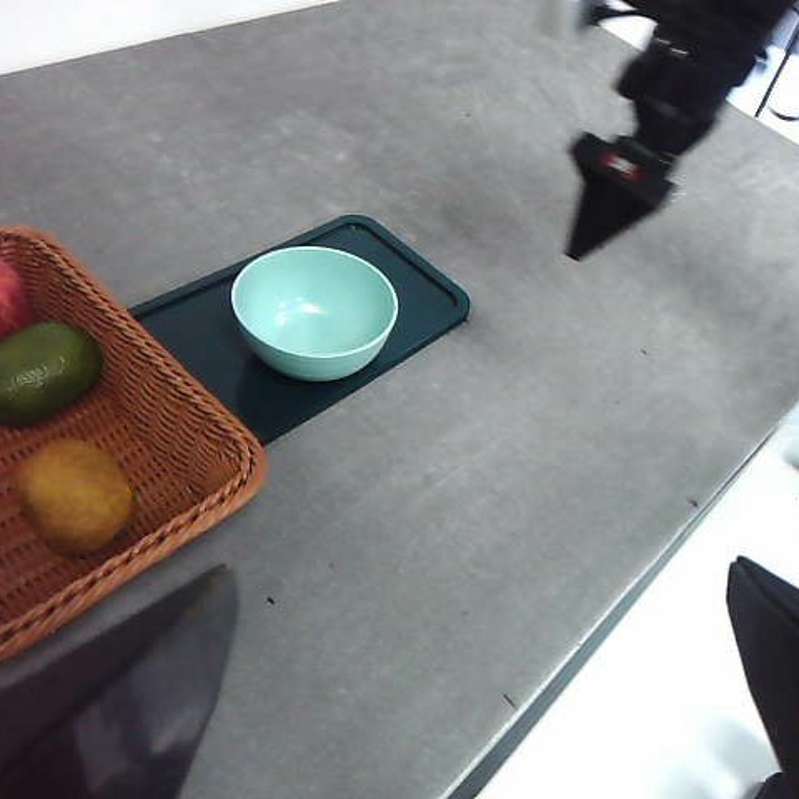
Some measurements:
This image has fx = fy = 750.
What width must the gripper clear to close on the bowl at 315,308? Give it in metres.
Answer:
That'd be about 0.120 metres.
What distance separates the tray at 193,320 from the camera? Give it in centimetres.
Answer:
60.7 centimetres, roughly.
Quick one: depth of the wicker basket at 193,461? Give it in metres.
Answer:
Its depth is about 0.491 metres.
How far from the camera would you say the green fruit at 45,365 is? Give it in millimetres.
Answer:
It's about 481 millimetres away.
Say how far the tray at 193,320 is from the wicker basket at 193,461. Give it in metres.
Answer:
Around 0.162 metres.
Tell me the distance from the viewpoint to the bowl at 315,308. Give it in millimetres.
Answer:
Around 626 millimetres.
